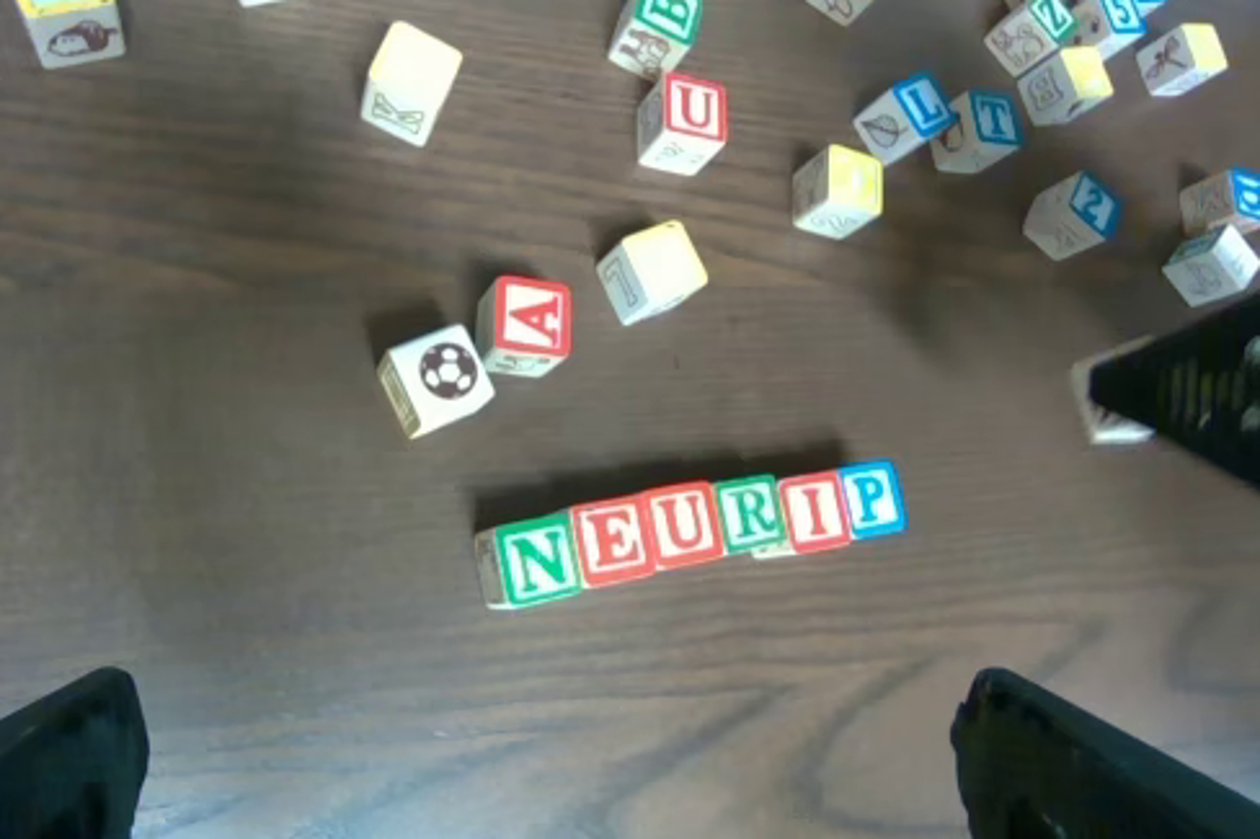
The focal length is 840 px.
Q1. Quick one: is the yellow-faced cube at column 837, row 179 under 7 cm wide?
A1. Yes.

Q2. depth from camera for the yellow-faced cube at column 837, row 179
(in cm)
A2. 38.5 cm.

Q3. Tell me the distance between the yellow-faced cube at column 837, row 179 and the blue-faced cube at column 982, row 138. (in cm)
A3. 10.1 cm.

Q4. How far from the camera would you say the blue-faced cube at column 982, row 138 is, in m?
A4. 0.423 m.

